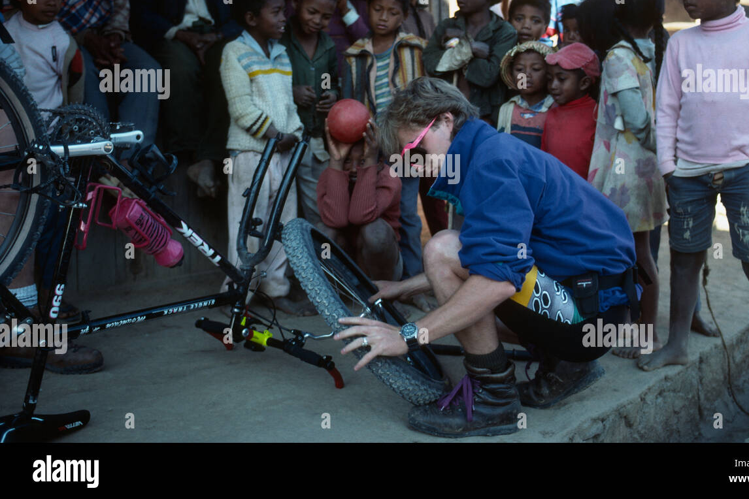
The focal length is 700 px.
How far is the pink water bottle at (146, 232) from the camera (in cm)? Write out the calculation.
Endpoints: (116, 202), (181, 262)
Physical span ≈ 32.9 cm
Apparent span = √((181 − 116)² + (262 − 202)²) = 88 px
Distance from the camera = focal length × physical span / apparent span = 700 × 32.9 / 88 = 261.7 cm
